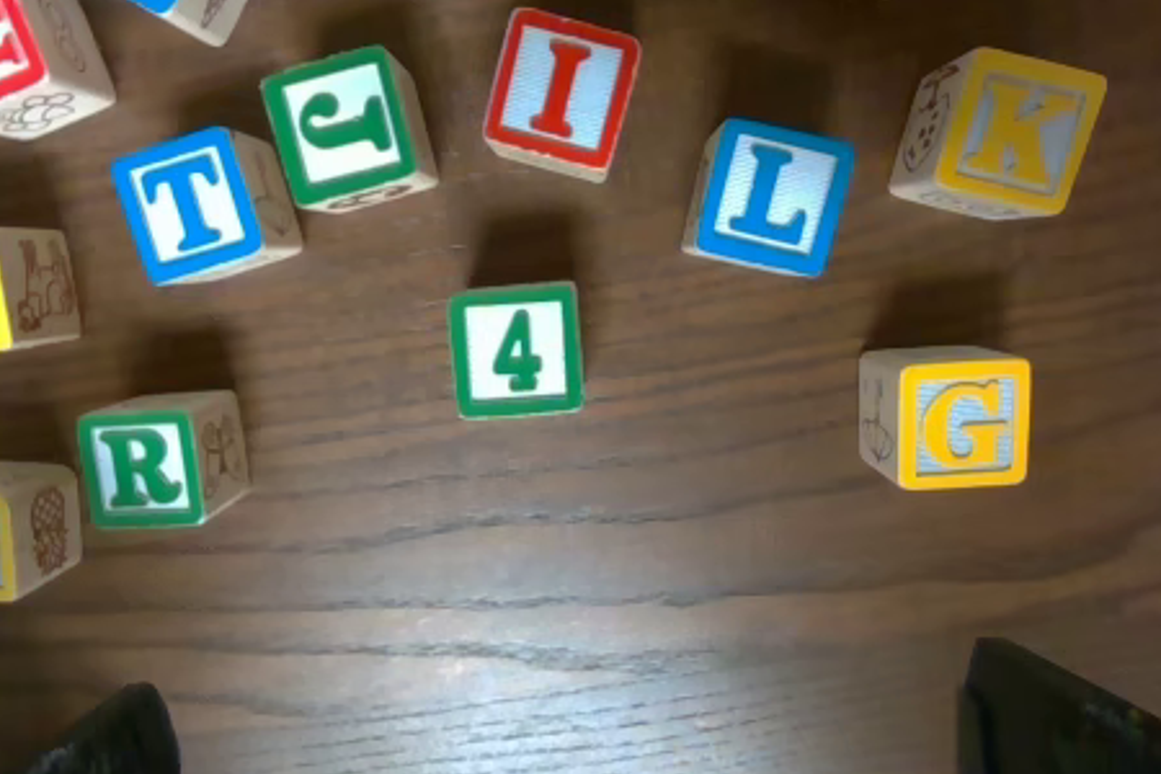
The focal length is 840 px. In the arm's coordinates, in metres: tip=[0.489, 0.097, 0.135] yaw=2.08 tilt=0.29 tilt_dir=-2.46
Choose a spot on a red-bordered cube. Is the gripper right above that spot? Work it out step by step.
Red-bordered cube: at (563, 83)
Where the gripper would land: (570, 481)
Error right in the picture ≈ -0.002 m
Error up in the picture ≈ 0.097 m
Picture right, in the arm's axes = (cos(yaw), sin(yaw)) = (cos(2.08), sin(2.08)) = (-0.487, 0.873)
Picture up, in the arm's axes = (-sin(yaw), cos(yaw)) = (-0.873, -0.487)
Move = error right × picture right + error up × picture up = -0.002 × (-0.487, 0.873) + 0.097 × (-0.873, -0.487) = (-0.084, -0.049) m
New position = tip + move = (0.489, 0.097) + (-0.084, -0.049) = (0.405, 0.048) m
Length of the move = √((-0.084)² + (-0.049)²) = 0.097 m
Lined up (within 0.02 m)? 0.097 ≥ 0.02, so no
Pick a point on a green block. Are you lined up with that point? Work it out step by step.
Green block: at (517, 349)
Where the gripper would land: (570, 481)
Error right in the picture ≈ -0.012 m
Error up in the picture ≈ 0.038 m
Picture right, in the arm's axes = (cos(yaw), sin(yaw)) = (cos(2.08), sin(2.08)) = (-0.487, 0.873)
Picture up, in the arm's axes = (-sin(yaw), cos(yaw)) = (-0.873, -0.487)
Move = error right × picture right + error up × picture up = -0.012 × (-0.487, 0.873) + 0.038 × (-0.873, -0.487) = (-0.027, -0.029) m
New position = tip + move = (0.489, 0.097) + (-0.027, -0.029) = (0.462, 0.068) m
Length of the move = √((-0.027)² + (-0.029)²) = 0.040 m
Lined up (within 0.02 m)? 0.040 ≥ 0.02, so no
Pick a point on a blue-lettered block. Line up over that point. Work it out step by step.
Blue-lettered block: at (770, 194)
Where the gripper would land: (570, 481)
Error right in the picture ≈ 0.045 m
Error up in the picture ≈ 0.074 m
Picture right, in the arm's axes = (cos(yaw), sin(yaw)) = (cos(2.08), sin(2.08)) = (-0.487, 0.873)
Picture up, in the arm's axes = (-sin(yaw), cos(yaw)) = (-0.873, -0.487)
Move = error right × picture right + error up × picture up = 0.045 × (-0.487, 0.873) + 0.074 × (-0.873, -0.487) = (-0.087, 0.003) m
New position = tip + move = (0.489, 0.097) + (-0.087, 0.003) = (0.402, 0.100) m
Length of the move = √((-0.087)² + 0.003²) = 0.087 m
Already lined up (within 0.02 m)? 0.087 ≥ 0.02, so no
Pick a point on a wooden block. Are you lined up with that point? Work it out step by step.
Wooden block: at (1004, 109)
Where the gripper would land: (570, 481)
Error right in the picture ≈ 0.095 m
Error up in the picture ≈ 0.091 m
Picture right, in the arm's axes = (cos(yaw), sin(yaw)) = (cos(2.08), sin(2.08)) = (-0.487, 0.873)
Picture up, in the arm's axes = (-sin(yaw), cos(yaw)) = (-0.873, -0.487)
Move = error right × picture right + error up × picture up = 0.095 × (-0.487, 0.873) + 0.091 × (-0.873, -0.487) = (-0.126, 0.039) m
New position = tip + move = (0.489, 0.097) + (-0.126, 0.039) = (0.363, 0.136) m
Length of the move = √((-0.126)² + 0.039²) = 0.132 m
Lined up (within 0.02 m)? 0.132 ≥ 0.02, so no
